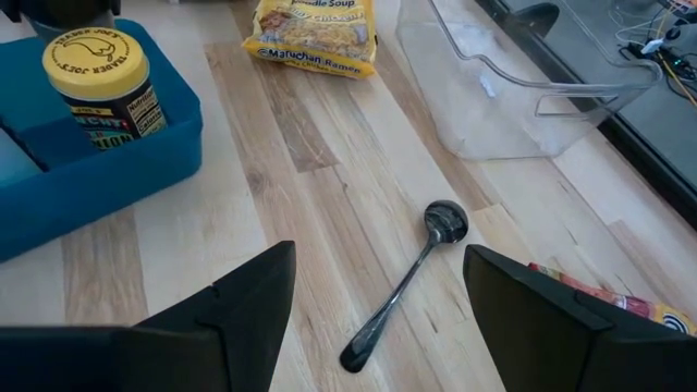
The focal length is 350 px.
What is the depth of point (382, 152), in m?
0.340
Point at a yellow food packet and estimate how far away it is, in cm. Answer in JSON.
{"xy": [313, 34], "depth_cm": 35.0}
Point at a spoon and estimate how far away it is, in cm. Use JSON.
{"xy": [447, 222], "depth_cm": 30.0}
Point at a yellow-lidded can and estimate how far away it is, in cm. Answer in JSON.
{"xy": [95, 60], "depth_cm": 19.2}
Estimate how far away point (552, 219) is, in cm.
33.2
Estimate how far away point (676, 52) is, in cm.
250.9
